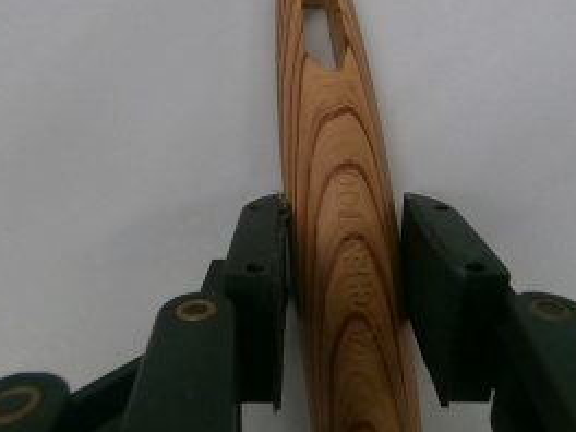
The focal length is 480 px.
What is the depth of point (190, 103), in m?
0.11
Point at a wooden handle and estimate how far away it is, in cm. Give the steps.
Position in the image: (332, 156)
Endpoints: (293, 220), (393, 208)
Apparent size = sqrt((393 - 293)^2 + (220 - 208)^2) = 101 px
Real size: about 1.9 cm
Distance from the camera = focal length * real size / apparent size = 480 * 1.9 / 101 = 9.0 cm
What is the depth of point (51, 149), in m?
0.11
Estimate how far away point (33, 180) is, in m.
0.11
